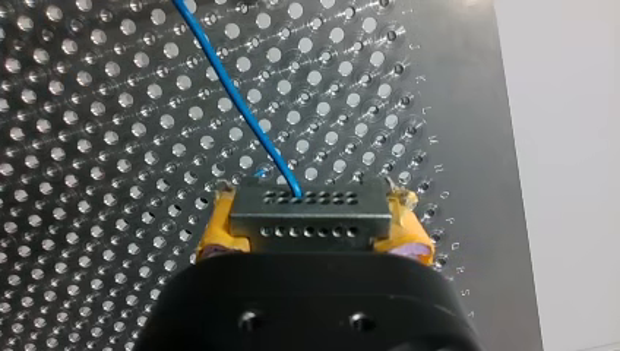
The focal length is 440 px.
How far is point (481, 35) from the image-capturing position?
262 millimetres

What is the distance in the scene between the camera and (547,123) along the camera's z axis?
0.285 meters

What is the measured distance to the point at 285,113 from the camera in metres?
0.282

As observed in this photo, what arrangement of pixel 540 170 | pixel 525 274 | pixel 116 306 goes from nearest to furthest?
pixel 540 170 → pixel 525 274 → pixel 116 306

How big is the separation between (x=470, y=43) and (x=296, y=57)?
0.105 meters

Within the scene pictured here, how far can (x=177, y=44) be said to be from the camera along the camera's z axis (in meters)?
0.270

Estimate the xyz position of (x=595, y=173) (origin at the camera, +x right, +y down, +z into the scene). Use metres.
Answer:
(0.194, -0.005, 0.296)

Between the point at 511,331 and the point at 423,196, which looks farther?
the point at 511,331

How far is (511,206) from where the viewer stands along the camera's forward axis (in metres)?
0.299

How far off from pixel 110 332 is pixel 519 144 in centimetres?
33.4

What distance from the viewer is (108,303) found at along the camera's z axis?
13.29 inches

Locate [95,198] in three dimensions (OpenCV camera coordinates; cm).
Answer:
(-14.9, 1.2, 30.7)

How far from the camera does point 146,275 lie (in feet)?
1.076

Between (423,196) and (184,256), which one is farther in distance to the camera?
(184,256)

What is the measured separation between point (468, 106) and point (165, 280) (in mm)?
248

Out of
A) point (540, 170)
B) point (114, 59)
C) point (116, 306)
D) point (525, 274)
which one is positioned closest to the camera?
point (114, 59)

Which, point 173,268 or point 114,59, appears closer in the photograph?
point 114,59

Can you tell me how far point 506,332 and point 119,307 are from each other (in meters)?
0.297

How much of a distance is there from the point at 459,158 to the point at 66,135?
261 millimetres

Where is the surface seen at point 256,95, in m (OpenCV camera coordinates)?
(-0.033, -0.054, 0.279)

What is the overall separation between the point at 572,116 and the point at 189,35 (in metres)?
0.248

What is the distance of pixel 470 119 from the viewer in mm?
280

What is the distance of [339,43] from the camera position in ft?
0.874
